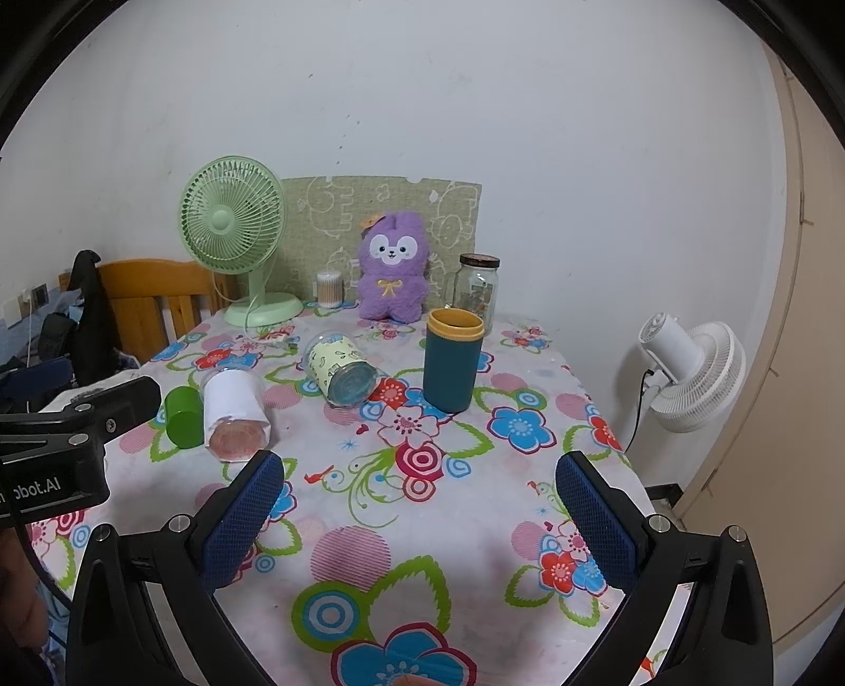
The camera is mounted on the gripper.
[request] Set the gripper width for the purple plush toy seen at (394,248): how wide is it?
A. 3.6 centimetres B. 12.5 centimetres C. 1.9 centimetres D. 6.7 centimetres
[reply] B
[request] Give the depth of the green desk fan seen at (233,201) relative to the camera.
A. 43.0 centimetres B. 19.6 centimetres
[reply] A
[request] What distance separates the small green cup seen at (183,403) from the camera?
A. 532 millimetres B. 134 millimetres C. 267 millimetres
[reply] C
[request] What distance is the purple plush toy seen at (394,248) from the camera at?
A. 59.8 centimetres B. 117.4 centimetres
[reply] A
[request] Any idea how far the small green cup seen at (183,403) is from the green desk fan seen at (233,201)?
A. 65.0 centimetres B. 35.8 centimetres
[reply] B
